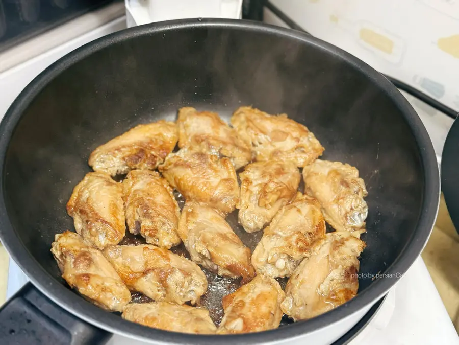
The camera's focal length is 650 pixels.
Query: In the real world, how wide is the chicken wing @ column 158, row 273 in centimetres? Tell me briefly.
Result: 3.7 cm, roughly.
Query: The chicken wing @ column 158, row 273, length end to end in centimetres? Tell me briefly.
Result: Maybe 8.0 cm.
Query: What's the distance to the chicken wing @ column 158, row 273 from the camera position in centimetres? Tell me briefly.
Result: 47.0 cm.
